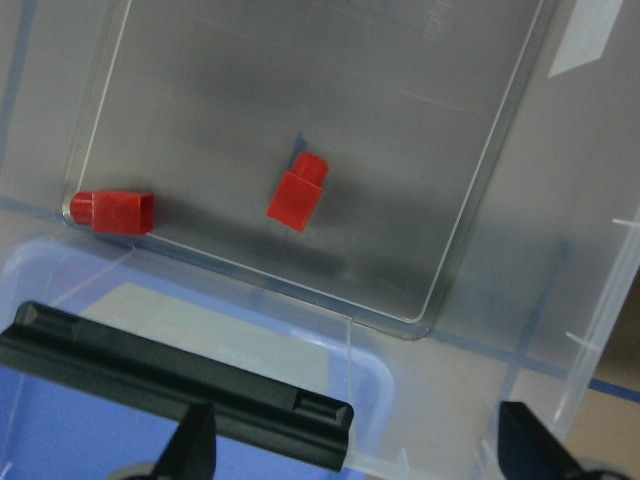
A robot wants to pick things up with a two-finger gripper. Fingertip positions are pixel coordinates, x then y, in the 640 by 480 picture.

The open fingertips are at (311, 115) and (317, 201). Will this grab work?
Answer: No

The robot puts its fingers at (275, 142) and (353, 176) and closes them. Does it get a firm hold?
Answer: Yes

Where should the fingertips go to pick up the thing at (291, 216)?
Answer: [[271, 174], [330, 204]]

